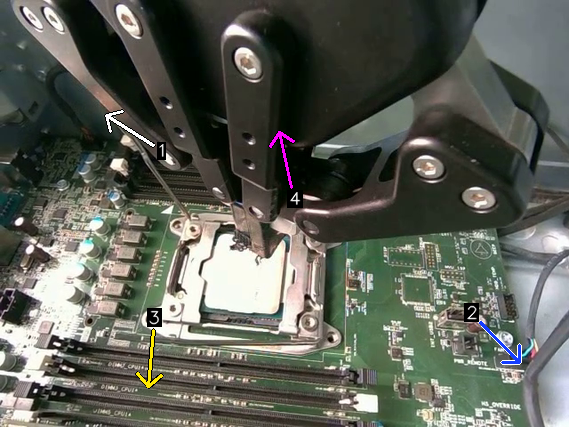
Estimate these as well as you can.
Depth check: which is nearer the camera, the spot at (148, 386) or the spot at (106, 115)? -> spot at (148, 386)
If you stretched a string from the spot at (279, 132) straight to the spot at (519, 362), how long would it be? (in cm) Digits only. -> 16
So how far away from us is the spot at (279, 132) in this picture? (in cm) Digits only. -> 8
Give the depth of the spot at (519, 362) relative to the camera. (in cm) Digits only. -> 16
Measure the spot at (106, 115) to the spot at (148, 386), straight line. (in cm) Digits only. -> 17
